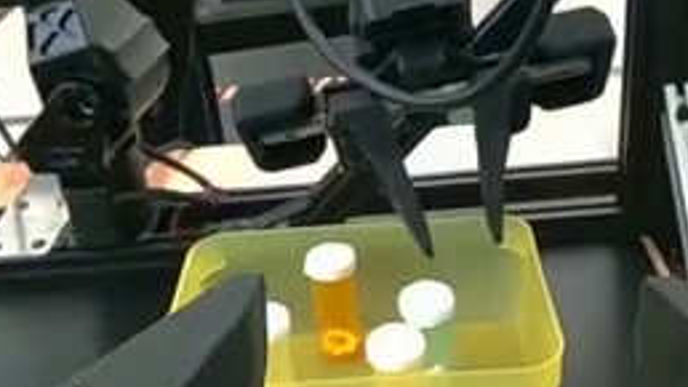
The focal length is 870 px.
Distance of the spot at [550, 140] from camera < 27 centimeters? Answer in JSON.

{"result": false}

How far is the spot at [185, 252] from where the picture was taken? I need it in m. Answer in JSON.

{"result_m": 0.568}

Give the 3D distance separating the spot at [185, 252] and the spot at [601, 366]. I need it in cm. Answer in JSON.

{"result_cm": 27.0}

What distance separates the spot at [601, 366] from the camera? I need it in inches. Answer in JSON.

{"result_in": 17.9}

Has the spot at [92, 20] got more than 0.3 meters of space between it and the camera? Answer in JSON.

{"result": true}

